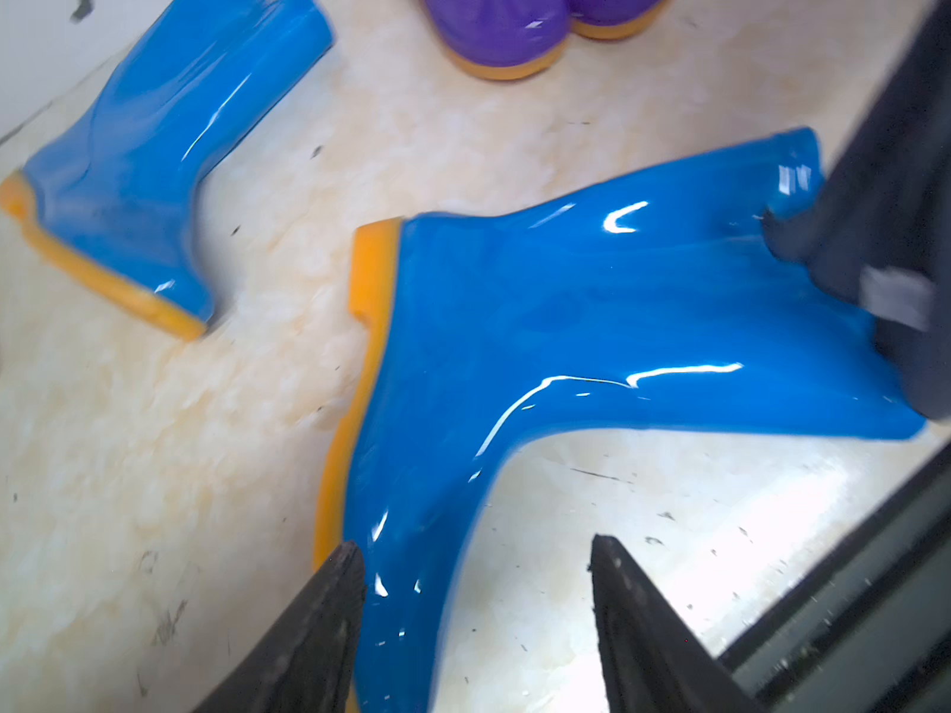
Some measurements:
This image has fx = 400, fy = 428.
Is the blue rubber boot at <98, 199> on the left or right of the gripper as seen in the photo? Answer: Left
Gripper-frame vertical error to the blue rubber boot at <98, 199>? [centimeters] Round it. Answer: Up 5 cm
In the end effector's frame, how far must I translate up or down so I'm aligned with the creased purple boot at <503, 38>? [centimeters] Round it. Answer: Up 14 cm
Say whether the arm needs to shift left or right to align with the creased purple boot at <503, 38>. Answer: Right
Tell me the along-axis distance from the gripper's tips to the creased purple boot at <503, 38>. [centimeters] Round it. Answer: 29 cm
